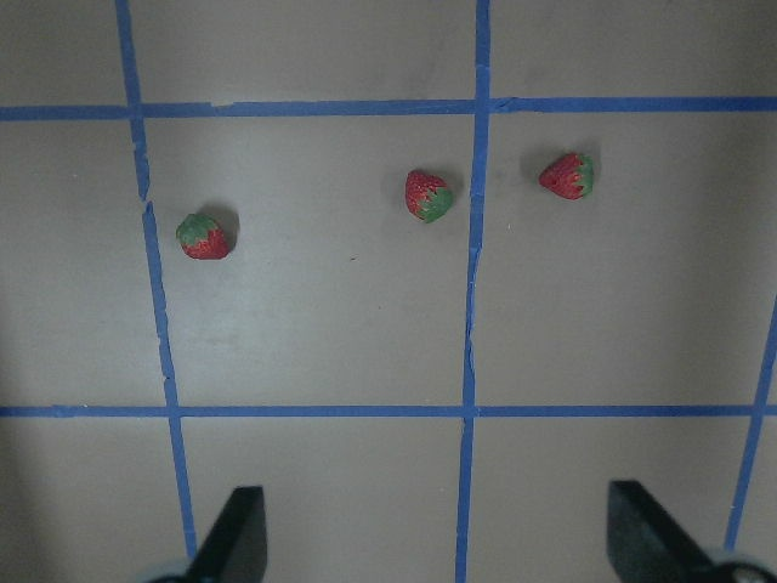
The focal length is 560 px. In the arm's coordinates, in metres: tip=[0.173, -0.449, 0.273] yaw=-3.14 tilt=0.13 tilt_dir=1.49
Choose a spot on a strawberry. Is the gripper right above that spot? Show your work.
Strawberry: pixel (567, 176)
Where the gripper would land: (412, 283)
Offset right in the image ≈ 0.105 m
Offset up in the image ≈ 0.079 m
Image right, in the arm's axes = (cos(yaw), sin(yaw)) = (cos(-3.14), sin(-3.14)) = (-1.000, -0.002)
Image up, in the arm's axes = (-sin(yaw), cos(yaw)) = (0.002, -1.000)
Move = offset right × image right + offset up × image up = 0.105 × (-1.000, -0.002) + 0.079 × (0.002, -1.000) = (-0.105, -0.079) m
Goal = tip + move = (0.173, -0.449) + (-0.105, -0.079) = (0.068, -0.528) m
Distance to move = √((-0.105)² + (-0.079)²) = 0.131 m
Lined up (within 0.02 m)? 0.131 ≥ 0.02, so no
